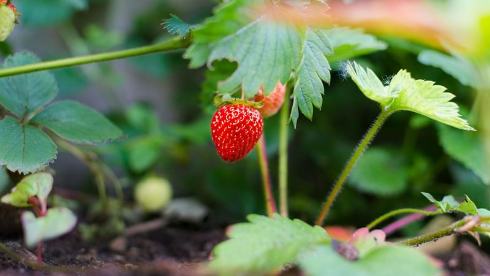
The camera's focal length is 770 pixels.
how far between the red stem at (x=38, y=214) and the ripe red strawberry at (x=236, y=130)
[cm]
9.5 centimeters.
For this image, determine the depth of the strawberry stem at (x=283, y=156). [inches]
17.5 inches.
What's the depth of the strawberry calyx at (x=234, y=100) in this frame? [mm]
364 millimeters.
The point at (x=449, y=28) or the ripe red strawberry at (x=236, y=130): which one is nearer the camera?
The ripe red strawberry at (x=236, y=130).
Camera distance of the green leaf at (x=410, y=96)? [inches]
13.3 inches.
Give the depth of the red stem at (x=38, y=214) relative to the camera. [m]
0.329 meters.
